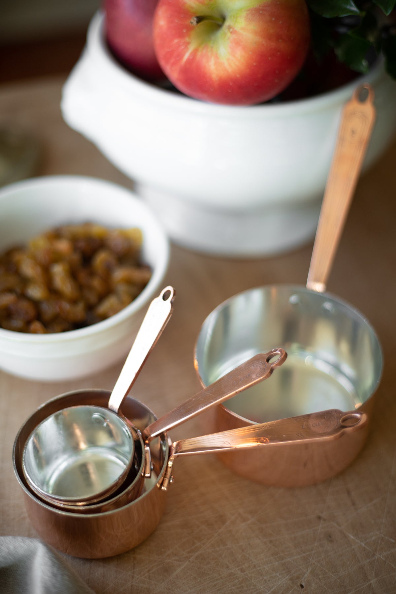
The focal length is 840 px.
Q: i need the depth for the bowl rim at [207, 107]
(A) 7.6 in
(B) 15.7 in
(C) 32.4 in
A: B
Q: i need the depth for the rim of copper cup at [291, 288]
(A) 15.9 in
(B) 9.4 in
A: A
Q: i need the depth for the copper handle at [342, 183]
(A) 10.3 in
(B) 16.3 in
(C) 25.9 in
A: B
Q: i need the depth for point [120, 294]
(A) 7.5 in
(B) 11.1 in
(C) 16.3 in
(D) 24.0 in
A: C
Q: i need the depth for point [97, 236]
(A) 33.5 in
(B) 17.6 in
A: B
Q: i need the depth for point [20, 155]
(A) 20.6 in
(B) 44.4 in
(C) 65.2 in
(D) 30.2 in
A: A
